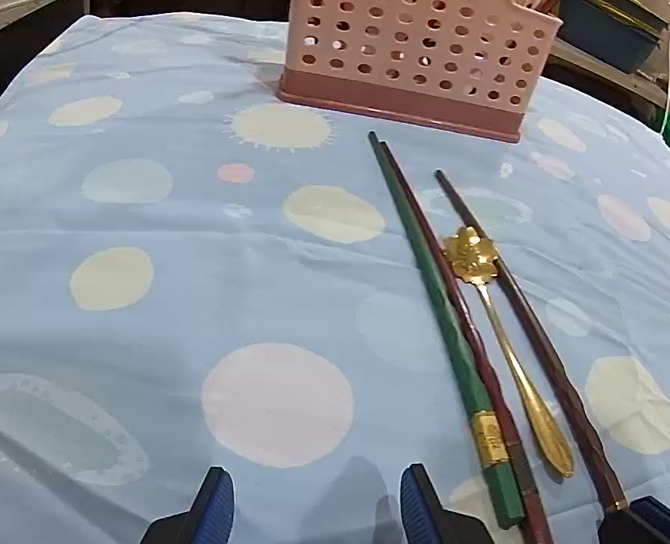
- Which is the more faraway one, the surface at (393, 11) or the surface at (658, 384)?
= surface at (393, 11)
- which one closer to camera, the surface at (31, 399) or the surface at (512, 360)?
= surface at (31, 399)
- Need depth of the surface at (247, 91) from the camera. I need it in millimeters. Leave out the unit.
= 325
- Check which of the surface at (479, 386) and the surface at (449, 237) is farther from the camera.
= surface at (449, 237)
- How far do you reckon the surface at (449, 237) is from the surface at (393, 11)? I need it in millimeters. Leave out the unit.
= 166
